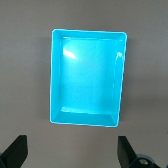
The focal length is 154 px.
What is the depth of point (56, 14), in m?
0.58
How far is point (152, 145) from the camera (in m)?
0.65
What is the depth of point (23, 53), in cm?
60.3
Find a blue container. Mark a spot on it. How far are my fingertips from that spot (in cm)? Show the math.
Where the fingertips would meet: pixel (72, 144), depth ≈ 16.4 cm
Blue container: pixel (86, 77), depth ≈ 61.2 cm
Ahead = object depth - fingertip depth = 61.2 - 16.4 = 44.8 cm
Right of the fingertips ≈ 3.0 cm
Down from the fingertips ≈ -10.0 cm
Straight-line distance = √(ahead² + right² + down²) = √(44.8² + 3.0² + (-10.0)²) = 46.0 cm
